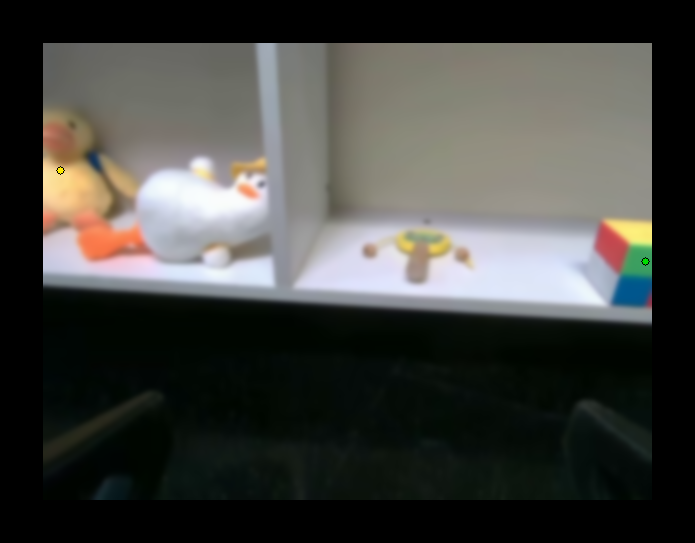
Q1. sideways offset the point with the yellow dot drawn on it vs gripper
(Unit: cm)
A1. left by 29.5 centimeters

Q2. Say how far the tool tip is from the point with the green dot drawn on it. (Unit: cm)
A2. 27.6 centimeters

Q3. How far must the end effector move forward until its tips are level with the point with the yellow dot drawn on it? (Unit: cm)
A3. 30.6 centimeters

